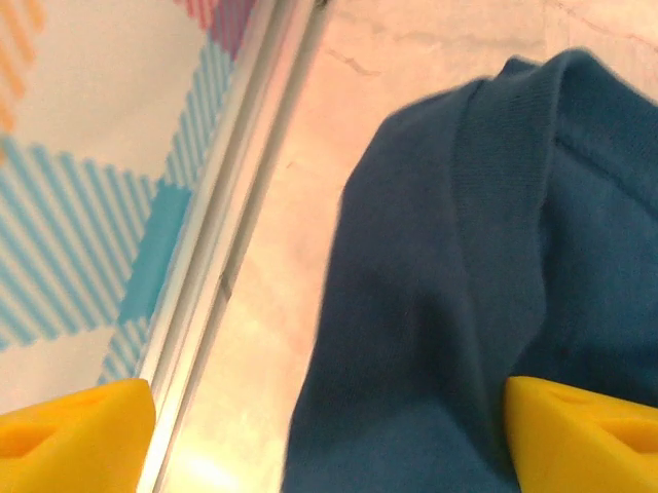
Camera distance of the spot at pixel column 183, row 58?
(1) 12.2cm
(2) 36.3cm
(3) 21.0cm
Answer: (3) 21.0cm
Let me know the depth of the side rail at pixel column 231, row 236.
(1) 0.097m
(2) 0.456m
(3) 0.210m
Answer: (3) 0.210m
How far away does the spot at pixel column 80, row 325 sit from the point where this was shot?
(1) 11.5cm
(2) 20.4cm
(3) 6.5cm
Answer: (2) 20.4cm
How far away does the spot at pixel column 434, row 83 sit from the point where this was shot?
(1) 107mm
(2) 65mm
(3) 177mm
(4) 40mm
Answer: (3) 177mm
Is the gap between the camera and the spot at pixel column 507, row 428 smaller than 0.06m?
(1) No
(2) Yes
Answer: (1) No
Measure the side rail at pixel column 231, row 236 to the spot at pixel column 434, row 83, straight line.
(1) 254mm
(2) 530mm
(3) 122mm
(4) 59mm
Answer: (3) 122mm
